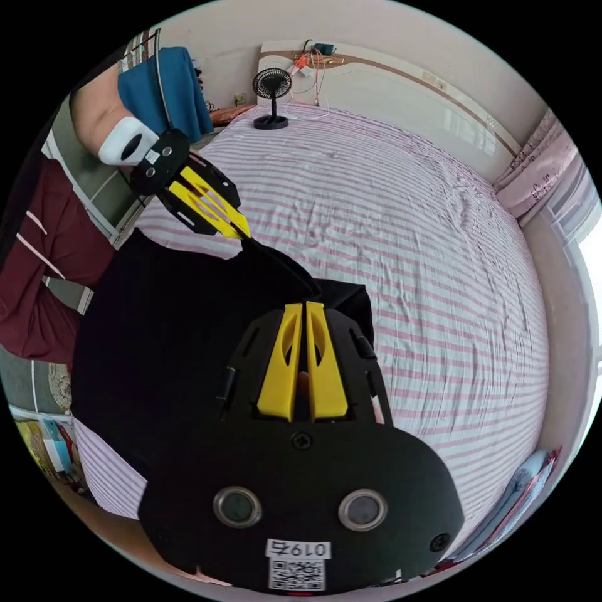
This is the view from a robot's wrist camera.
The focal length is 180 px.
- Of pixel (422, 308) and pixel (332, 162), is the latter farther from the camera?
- yep
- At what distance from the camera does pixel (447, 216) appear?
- 51.6 centimetres, roughly.
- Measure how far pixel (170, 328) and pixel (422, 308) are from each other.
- Somewhere around 58.1 centimetres.
